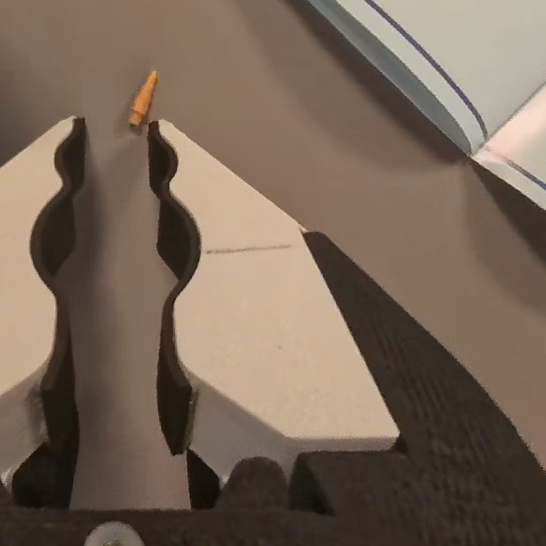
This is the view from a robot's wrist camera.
The range from the camera to the point at (92, 372) is 16.5 centimetres.
The z-distance from the camera to the point at (350, 525) is 6.6 centimetres.
Given the point at (429, 58) and the point at (381, 496), the farther one from the lens is the point at (429, 58).
From where the picture was taken, the point at (49, 468) is about 16.9 centimetres away.
